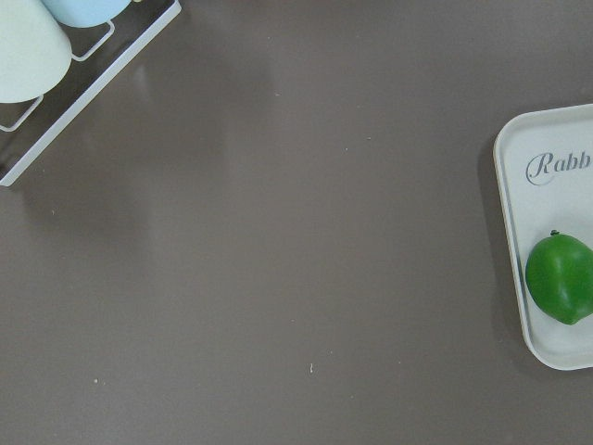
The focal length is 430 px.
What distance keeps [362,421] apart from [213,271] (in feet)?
0.60

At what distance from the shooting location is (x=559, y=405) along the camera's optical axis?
1.217 feet

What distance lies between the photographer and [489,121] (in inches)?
14.94

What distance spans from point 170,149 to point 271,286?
14.9 cm

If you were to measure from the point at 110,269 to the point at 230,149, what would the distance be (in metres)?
0.15

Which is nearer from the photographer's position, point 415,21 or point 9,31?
point 9,31

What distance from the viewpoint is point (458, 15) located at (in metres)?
0.38

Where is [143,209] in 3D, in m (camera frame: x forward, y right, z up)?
(0.379, -0.135, 0.013)

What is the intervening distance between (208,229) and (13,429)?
0.24m

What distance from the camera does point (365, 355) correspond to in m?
0.37

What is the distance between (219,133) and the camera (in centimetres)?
38.1

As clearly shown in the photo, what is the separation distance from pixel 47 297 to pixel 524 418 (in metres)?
0.43

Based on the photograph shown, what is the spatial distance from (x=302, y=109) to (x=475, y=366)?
0.885 feet

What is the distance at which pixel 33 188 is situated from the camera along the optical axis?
380 mm

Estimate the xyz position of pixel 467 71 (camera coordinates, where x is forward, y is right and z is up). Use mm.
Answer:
(381, 151, 136)

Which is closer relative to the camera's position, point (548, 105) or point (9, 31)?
point (9, 31)

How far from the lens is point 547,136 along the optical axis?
37.7 centimetres

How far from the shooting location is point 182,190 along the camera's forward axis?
1.244ft

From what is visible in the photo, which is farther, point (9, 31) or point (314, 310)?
point (314, 310)

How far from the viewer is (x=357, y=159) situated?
37.9 centimetres

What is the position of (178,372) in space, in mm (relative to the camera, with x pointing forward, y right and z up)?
(374, -103, -128)
